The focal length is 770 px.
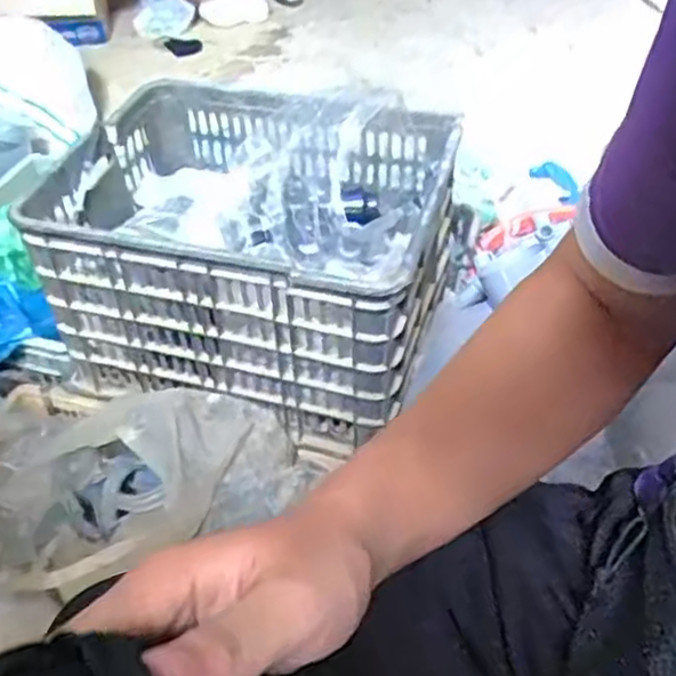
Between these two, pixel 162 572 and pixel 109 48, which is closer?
pixel 162 572

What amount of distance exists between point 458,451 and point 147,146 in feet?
2.778

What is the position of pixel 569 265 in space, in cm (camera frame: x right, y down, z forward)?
(12.4, -3.9, 41.5)

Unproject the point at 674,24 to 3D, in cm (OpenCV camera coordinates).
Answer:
(14.9, -13.9, 34.2)

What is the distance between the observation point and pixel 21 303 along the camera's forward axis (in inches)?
44.28

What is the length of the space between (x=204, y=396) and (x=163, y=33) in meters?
2.165

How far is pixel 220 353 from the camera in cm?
88.4

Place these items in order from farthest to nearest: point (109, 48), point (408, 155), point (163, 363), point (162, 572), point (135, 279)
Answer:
1. point (109, 48)
2. point (408, 155)
3. point (163, 363)
4. point (135, 279)
5. point (162, 572)

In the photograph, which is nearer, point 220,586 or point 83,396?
point 220,586

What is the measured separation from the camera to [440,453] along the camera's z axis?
32.7cm

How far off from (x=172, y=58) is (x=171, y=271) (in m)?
2.146

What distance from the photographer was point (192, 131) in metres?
1.080

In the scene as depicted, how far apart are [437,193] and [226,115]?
359 mm

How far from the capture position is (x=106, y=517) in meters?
0.834

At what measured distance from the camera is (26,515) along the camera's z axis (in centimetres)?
92.5

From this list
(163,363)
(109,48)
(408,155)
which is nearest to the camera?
(163,363)

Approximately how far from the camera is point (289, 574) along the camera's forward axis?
23.8 cm

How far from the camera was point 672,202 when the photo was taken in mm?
373

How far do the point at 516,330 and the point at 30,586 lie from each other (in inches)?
26.50

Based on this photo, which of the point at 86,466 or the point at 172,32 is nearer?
the point at 86,466

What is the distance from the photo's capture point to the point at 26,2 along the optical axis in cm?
234.5

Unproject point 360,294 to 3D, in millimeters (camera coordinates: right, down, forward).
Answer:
(21, -43, 750)

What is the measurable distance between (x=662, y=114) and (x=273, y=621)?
11.38 inches
